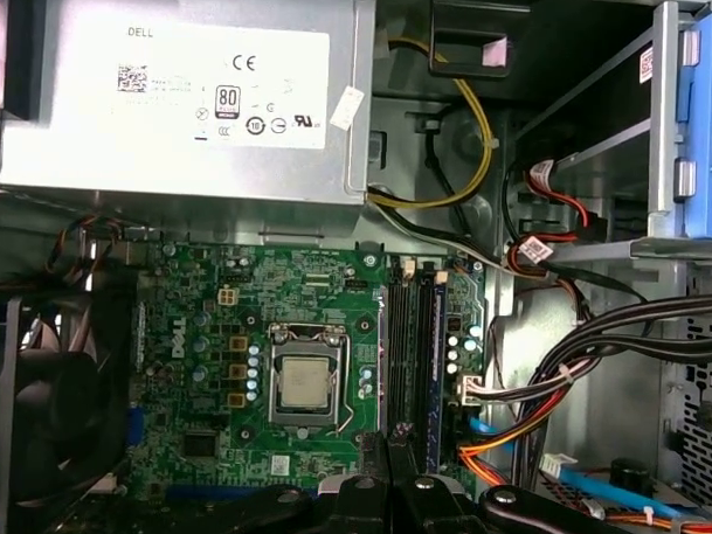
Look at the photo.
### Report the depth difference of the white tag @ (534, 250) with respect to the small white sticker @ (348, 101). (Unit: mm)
approx. 75 millimetres

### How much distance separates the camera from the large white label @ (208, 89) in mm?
approx. 166 millimetres

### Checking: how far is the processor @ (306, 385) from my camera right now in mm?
approx. 300 millimetres

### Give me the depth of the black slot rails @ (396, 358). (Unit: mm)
approx. 304 millimetres

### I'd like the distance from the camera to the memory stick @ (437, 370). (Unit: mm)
approx. 292 millimetres

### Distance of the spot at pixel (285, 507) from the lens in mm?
approx. 102 millimetres

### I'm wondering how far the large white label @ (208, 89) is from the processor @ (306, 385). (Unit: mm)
approx. 195 millimetres

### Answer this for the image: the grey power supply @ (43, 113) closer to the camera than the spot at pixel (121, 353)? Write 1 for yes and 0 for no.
1

